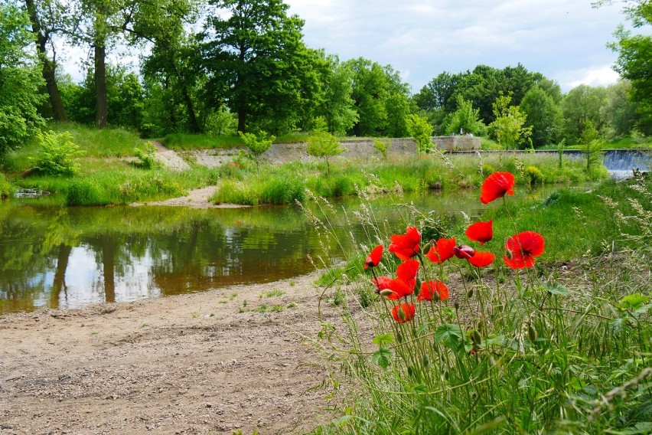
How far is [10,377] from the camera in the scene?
4.40m

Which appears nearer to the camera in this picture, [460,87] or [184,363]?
[184,363]

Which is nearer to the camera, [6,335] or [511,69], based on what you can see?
[6,335]

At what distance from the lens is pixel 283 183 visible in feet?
70.6

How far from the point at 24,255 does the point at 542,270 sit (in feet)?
34.9

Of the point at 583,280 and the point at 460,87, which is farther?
the point at 460,87

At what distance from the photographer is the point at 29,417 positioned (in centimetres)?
354

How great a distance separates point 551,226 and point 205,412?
6.04m

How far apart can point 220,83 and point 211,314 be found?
96.6 feet

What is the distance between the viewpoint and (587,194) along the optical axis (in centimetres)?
1014

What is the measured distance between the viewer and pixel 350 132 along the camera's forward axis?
187 ft

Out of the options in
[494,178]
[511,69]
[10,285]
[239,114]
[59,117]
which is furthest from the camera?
[511,69]

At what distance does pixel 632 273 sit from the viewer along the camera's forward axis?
11.5 feet

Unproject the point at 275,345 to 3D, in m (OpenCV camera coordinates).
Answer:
(-0.45, 1.14, 4.50)

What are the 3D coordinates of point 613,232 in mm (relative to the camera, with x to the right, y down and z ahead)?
(3046, 158, 5359)

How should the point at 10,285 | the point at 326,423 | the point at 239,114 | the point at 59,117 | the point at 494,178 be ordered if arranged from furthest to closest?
1. the point at 239,114
2. the point at 59,117
3. the point at 10,285
4. the point at 326,423
5. the point at 494,178

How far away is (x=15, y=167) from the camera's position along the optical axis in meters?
24.0

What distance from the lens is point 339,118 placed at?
45062mm

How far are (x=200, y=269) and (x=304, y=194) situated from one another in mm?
11375

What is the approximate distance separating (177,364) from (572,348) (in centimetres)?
338

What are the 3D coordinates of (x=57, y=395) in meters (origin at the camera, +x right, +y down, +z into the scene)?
(-2.08, 1.37, 3.90)

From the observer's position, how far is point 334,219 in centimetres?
1591

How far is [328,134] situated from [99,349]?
952 inches
